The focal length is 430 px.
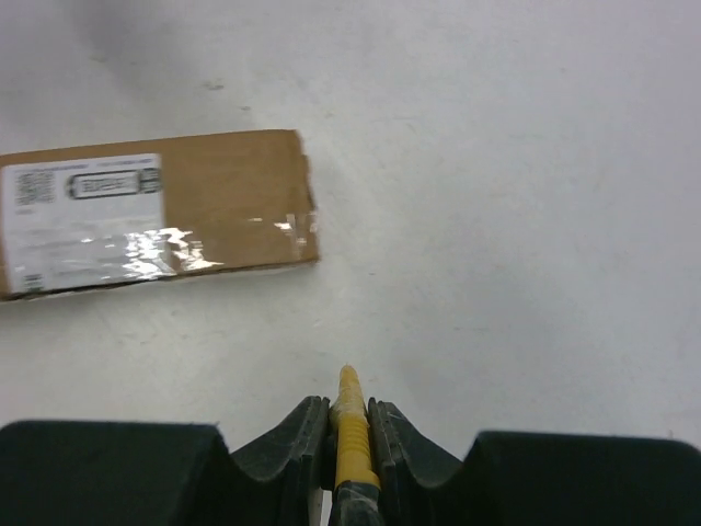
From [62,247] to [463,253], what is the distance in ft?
0.77

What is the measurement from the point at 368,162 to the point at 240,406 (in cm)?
18.2

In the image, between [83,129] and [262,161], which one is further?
[83,129]

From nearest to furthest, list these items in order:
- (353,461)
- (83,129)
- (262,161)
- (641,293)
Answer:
(353,461) < (262,161) < (83,129) < (641,293)

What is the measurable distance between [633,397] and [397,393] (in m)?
0.17

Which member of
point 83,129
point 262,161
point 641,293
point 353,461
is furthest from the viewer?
point 641,293

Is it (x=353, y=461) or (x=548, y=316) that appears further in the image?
(x=548, y=316)

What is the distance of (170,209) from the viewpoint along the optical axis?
209 millimetres

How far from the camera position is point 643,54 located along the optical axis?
1.041 ft

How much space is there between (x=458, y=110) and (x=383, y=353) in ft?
0.58

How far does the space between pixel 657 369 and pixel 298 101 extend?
12.53 inches

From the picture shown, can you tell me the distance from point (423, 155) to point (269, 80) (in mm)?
115

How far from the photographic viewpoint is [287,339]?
0.28 m

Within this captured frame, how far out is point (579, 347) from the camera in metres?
0.30

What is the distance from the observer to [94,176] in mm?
206

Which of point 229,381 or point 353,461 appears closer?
point 353,461

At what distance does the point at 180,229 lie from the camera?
0.21m

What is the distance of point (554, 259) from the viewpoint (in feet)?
1.00

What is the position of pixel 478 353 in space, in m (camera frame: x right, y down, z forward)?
(0.089, 0.063, 0.295)

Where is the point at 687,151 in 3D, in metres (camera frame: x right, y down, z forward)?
(0.253, -0.082, 0.318)

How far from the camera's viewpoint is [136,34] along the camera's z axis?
0.922 feet

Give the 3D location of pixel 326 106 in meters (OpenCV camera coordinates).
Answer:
(-0.015, -0.105, 0.292)

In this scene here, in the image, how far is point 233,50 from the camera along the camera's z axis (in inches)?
11.31
